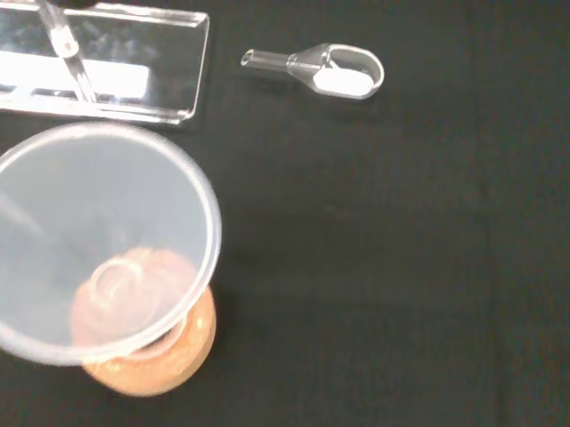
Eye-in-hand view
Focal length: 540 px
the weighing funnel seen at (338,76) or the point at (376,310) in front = The point at (376,310).
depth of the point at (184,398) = 31.9 centimetres.
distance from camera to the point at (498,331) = 34.7 centimetres.
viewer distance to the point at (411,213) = 37.6 centimetres.
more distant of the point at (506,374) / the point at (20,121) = The point at (20,121).
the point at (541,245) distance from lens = 37.4 centimetres.
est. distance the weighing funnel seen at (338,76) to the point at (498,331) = 21.6 centimetres.
